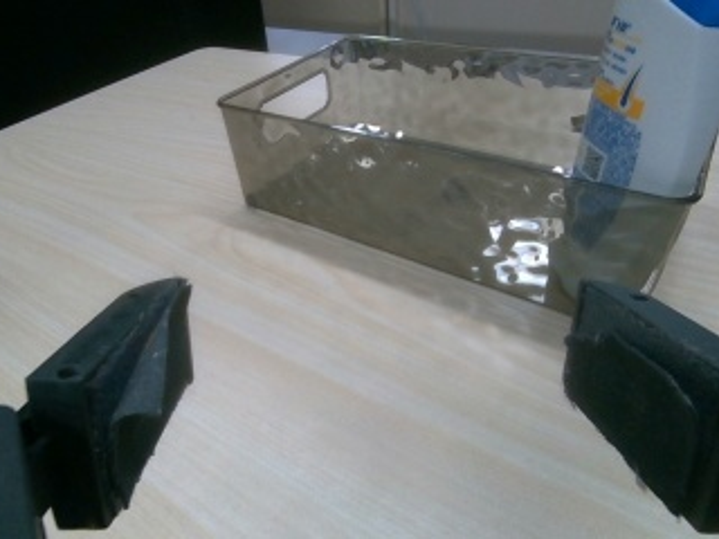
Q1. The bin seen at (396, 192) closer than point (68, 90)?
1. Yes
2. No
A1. 1

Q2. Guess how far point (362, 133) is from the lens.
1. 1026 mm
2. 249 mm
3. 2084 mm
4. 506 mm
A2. 2

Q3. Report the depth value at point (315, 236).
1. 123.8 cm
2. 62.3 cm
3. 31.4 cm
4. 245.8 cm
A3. 3

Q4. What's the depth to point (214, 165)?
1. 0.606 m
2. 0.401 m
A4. 2

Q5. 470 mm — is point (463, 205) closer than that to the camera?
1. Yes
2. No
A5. 1

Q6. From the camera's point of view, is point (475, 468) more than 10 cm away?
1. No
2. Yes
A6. 2

